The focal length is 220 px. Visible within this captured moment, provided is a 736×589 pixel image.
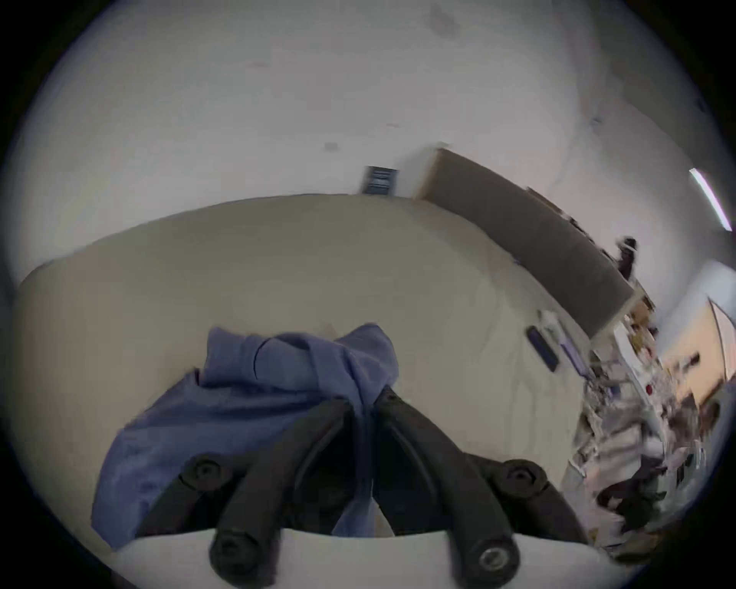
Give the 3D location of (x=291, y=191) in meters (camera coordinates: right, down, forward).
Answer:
(-0.296, -0.401, 0.744)

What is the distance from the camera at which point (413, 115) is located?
77.1 cm

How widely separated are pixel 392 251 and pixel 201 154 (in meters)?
0.67

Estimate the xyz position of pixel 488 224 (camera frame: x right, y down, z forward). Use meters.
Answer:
(0.528, -0.314, 0.833)

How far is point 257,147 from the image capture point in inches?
21.63

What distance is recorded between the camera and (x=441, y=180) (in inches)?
38.25

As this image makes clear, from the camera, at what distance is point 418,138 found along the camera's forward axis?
2.923 ft

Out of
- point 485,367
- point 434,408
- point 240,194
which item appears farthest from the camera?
point 240,194

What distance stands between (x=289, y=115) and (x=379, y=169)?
494 mm

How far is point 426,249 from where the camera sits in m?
0.65

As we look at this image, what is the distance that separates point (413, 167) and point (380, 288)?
89.9cm

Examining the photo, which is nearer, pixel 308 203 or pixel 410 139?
pixel 308 203

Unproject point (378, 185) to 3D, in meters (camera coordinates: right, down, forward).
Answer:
(0.047, -0.538, 0.981)

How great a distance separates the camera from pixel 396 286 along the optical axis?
1.562 feet

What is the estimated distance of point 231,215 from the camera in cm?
52.4

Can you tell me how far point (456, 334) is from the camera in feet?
1.37

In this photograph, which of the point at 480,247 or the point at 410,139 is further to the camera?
the point at 410,139

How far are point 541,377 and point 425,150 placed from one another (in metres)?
1.14

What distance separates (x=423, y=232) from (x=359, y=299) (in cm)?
44.8

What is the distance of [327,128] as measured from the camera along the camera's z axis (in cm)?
64.2

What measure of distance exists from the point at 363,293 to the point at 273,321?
0.596 feet

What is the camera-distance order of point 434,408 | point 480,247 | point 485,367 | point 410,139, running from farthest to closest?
point 410,139 > point 480,247 > point 485,367 > point 434,408

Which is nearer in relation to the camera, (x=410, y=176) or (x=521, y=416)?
(x=521, y=416)
